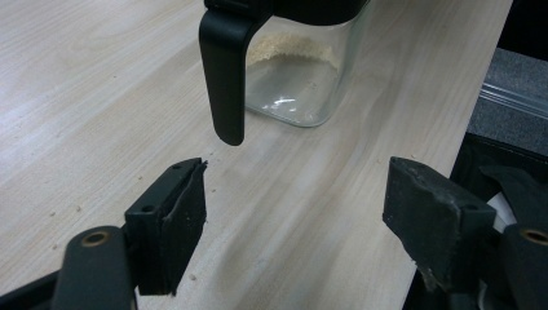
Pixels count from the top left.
I need the depth offset of the point at (x=518, y=79) relative to the point at (x=27, y=100), please. In m, please. Leave out the unit. Answer: 0.837
So which is further, the jar seen at (x=290, y=71) or the point at (x=471, y=30)? Answer: point at (x=471, y=30)
Calculate the distance from the point at (x=74, y=127) to the jar seen at (x=290, y=71). In m, please. Leave out the unit. Answer: 0.138
How far do you reckon the point at (x=518, y=79) is from the point at (x=380, y=216) (m)? Leave out the unit. Answer: 1.253
please estimate depth for the point at (x=380, y=216)
In m, please. Leave out the unit. Answer: 0.136
